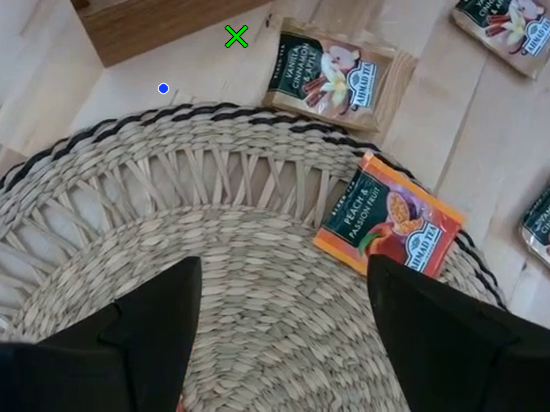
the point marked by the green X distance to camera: 9.3 in
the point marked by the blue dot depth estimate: 8.8 in
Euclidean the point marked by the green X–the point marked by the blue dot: 2.3 in
